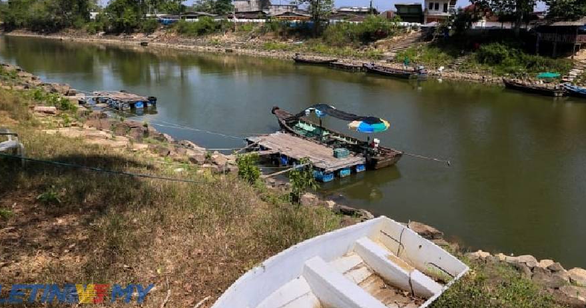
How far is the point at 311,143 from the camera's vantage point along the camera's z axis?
16.4 metres

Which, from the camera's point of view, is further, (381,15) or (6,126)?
(381,15)

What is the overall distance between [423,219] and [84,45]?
210 ft

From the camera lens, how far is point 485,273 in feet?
23.1

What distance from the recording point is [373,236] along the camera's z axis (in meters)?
7.87

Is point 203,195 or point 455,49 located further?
point 455,49

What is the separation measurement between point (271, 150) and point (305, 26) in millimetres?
43856

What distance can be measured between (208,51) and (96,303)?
5449 cm

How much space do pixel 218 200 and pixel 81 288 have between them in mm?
2945

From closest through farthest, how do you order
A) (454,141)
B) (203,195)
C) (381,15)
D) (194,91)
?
(203,195), (454,141), (194,91), (381,15)

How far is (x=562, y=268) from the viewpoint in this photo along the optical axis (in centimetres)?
921

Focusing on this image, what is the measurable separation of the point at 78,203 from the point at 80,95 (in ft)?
65.0

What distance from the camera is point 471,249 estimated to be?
10.5 m

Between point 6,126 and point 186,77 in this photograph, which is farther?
point 186,77

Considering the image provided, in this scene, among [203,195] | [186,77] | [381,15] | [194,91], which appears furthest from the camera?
[381,15]

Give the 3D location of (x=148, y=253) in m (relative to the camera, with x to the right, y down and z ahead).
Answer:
(-1.97, 1.38, 6.20)

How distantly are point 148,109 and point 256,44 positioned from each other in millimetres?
33872

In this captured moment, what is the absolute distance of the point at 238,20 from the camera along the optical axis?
6621 centimetres

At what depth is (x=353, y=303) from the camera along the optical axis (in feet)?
18.5

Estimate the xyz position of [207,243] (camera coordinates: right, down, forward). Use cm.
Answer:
(-125, 131, 654)

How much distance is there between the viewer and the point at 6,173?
26.9ft

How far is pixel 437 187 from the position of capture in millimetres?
14263

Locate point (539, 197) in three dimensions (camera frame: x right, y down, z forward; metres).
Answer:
(7.87, 1.39, 13.46)
